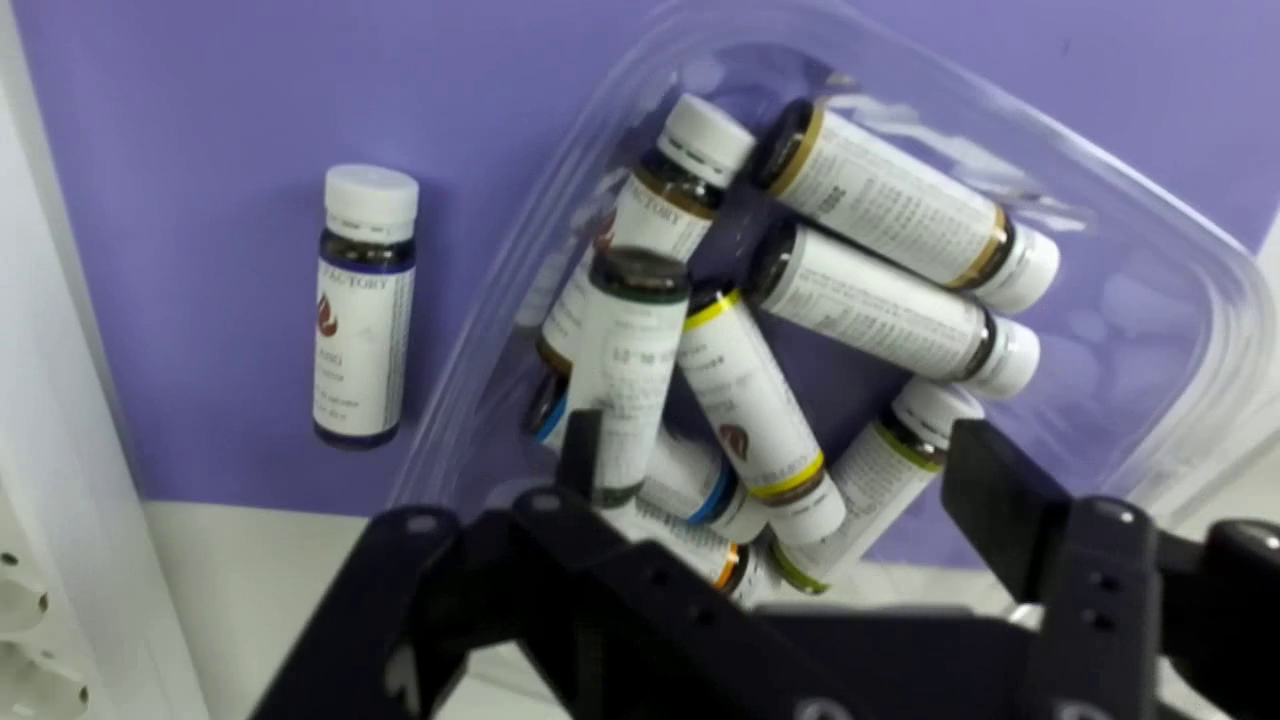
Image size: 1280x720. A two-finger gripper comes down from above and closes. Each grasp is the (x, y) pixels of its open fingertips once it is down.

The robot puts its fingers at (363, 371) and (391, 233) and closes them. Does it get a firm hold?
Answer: No

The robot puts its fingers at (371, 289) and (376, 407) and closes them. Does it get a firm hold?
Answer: No

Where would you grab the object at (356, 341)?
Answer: [[295, 289], [456, 321]]

